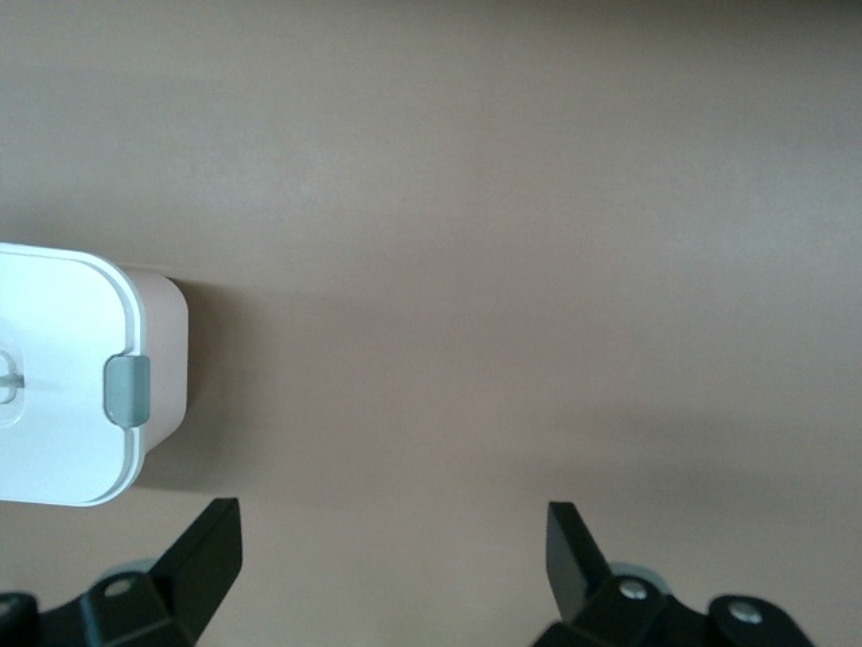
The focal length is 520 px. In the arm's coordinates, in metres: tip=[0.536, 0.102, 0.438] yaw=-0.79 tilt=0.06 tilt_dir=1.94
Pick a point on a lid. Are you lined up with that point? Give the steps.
Lid: at (73, 360)
Going straight down, the gripper lands at: (443, 343)
Gap right in the picture: about -0.325 m
Gap up in the picture: about 0.006 m (as if seen from straight overhead; perspective puts the point's pixel below the landing spot)
Picture right, in the arm's axes = (cos(yaw), sin(yaw)) = (cos(-0.79), sin(-0.79)) = (0.704, -0.710)
Picture up, in the arm's axes = (-sin(yaw), cos(yaw)) = (0.710, 0.704)
Move = gap right * picture right + gap up * picture up = -0.325 * (0.704, -0.710) + 0.006 * (0.710, 0.704) = (-0.225, 0.235) m
Goal = tip + move = (0.536, 0.102) + (-0.225, 0.235) = (0.311, 0.337) m
Length of the move = sqrt((-0.225)^2 + 0.235^2) = 0.325 m
Lined up (within 0.02 m)? 0.325 >= 0.02, so no
